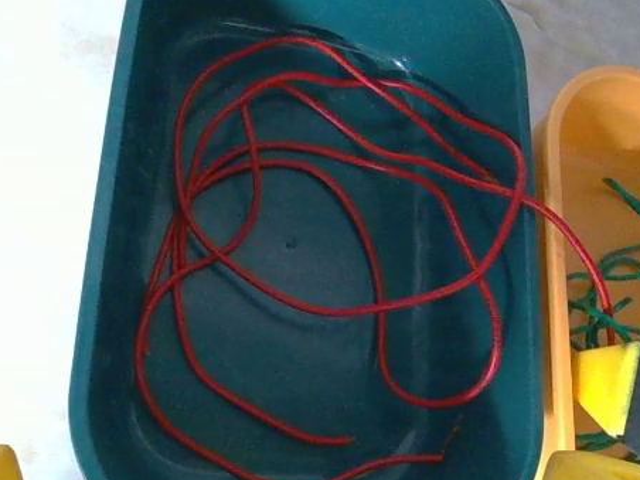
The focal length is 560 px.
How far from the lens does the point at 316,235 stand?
10.41 inches

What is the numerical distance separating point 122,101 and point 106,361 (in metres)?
0.091

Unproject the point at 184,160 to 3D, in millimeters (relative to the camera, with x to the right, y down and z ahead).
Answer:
(-62, -36, 252)

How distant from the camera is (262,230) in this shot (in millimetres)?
256

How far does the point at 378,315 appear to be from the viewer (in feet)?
0.861

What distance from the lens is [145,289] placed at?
0.228m

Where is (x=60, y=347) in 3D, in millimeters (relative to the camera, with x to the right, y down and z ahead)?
(-105, 43, 216)

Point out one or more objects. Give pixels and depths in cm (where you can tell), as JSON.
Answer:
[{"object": "teal bin", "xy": [116, 283]}, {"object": "orange bin", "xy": [626, 142], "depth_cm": 31.5}, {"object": "long red cable", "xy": [496, 326]}]

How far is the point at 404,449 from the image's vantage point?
247mm

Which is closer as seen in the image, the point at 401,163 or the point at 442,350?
the point at 442,350

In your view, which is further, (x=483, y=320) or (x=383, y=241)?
(x=383, y=241)

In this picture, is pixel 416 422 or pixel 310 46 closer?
pixel 416 422

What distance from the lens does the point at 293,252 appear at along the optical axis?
0.848 ft

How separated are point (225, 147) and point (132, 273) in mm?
76

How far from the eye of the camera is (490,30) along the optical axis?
0.257m

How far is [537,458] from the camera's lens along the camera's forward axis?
200mm

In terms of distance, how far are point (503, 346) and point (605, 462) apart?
143 millimetres
